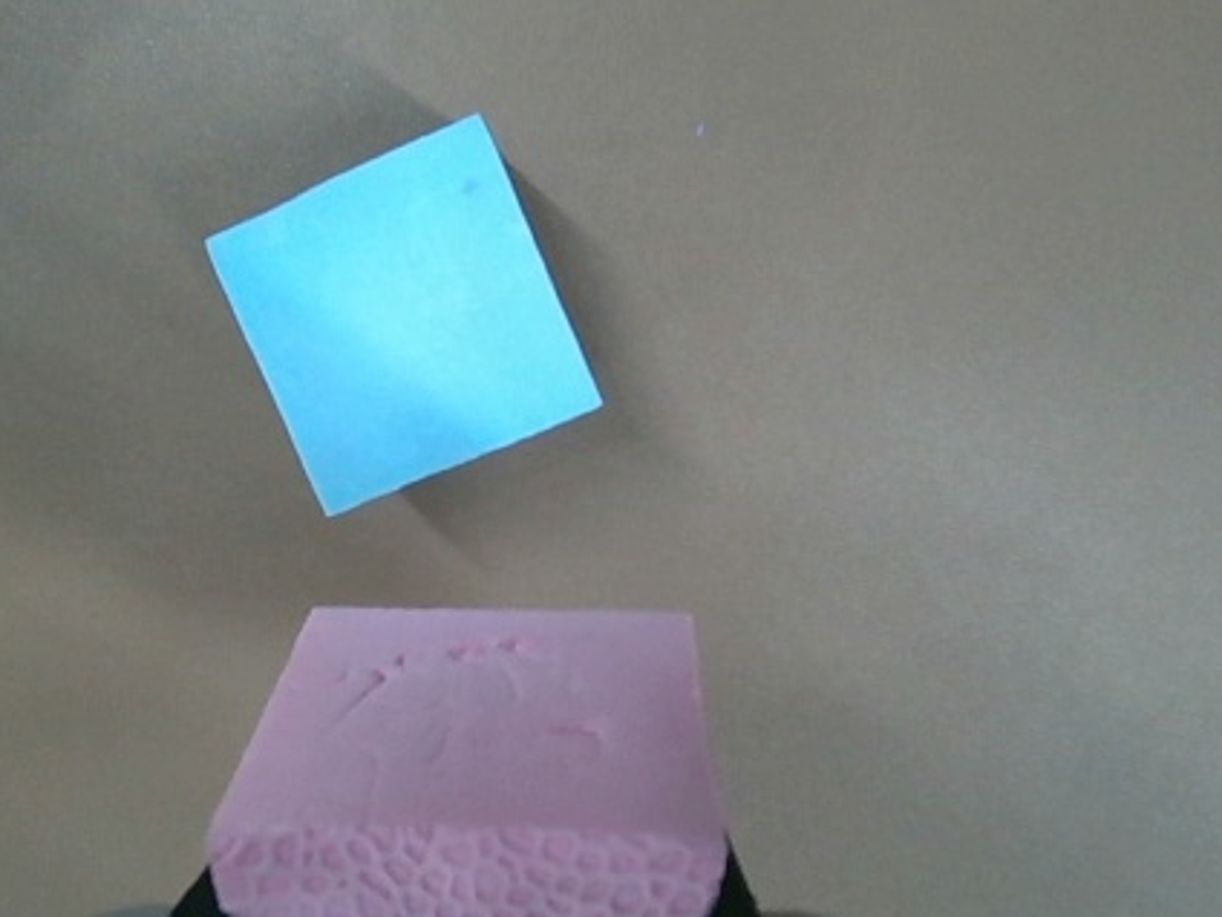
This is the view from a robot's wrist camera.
What's the actual width across the light blue block seen at column 399, row 353?
Around 5.9 cm
What's the as-the-crow-flies distance from the pink block seen at column 459, row 895 to the light blue block seen at column 399, row 353?
Around 12.0 cm
Which has more distance from the camera: the pink block seen at column 459, row 895 or the light blue block seen at column 399, row 353?
The light blue block
